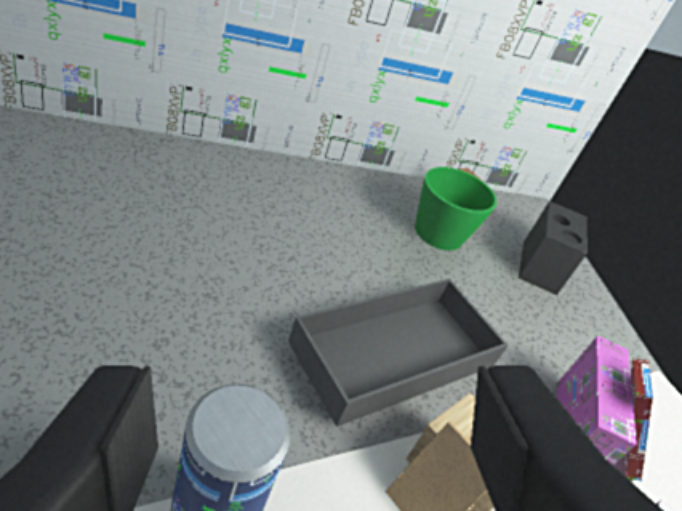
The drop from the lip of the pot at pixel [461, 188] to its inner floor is 7.5 centimetres.
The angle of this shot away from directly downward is 51°.
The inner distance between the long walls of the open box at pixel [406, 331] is 9.5 centimetres.
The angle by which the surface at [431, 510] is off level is 58°.
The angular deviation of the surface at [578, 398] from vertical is 0°.
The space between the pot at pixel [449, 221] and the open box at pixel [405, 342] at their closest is 9.1 centimetres.
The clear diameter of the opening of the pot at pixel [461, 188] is 9.3 centimetres.
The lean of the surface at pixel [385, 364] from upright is 90°.
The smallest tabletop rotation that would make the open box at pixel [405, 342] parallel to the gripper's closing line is 29°.
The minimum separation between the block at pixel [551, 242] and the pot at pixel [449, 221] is 6.9 centimetres.
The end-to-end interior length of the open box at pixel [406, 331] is 20.1 centimetres.
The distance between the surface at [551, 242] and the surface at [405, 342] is 24.7 centimetres.
